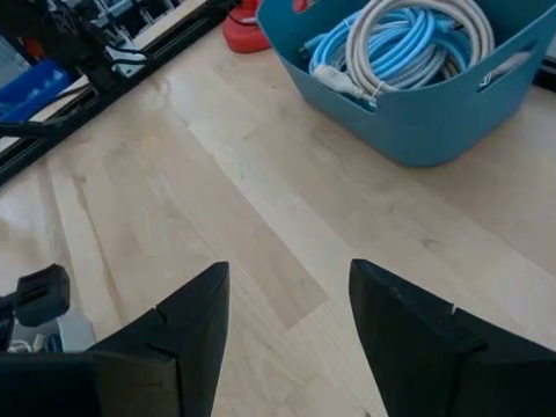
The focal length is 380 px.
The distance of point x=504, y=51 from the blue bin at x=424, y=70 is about 12.4 centimeters.
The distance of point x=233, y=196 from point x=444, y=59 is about 27.1 centimeters.
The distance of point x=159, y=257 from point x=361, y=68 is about 30.3 centimeters.
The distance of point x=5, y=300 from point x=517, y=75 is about 44.6 centimeters.
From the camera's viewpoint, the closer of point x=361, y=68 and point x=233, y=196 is point x=361, y=68.
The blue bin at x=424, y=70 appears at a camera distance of 39.4 centimeters.
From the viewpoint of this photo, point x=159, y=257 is 43.5 centimeters away.
